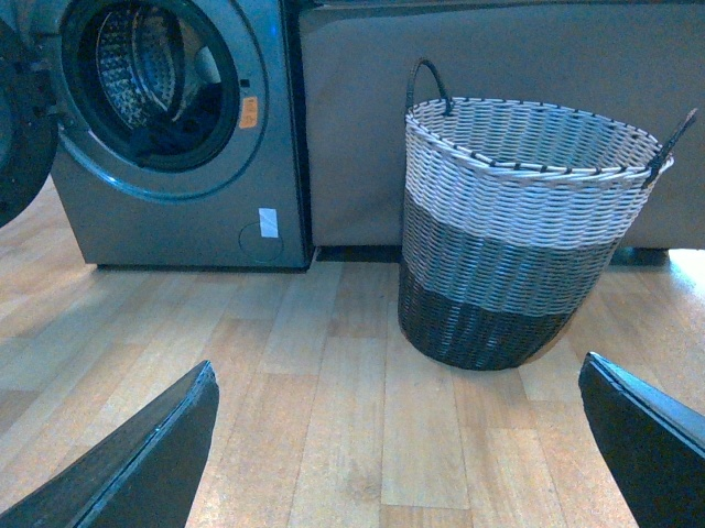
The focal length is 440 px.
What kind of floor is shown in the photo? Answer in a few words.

Light wood plank floor

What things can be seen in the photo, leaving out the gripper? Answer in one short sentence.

A front-loading washing machine with its door open and a woven basket with handles are in view.

Tell me the distance between the camera and the basket at column 511, row 237. Answer in cm.

67.7 centimeters

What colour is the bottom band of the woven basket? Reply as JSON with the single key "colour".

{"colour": "black"}

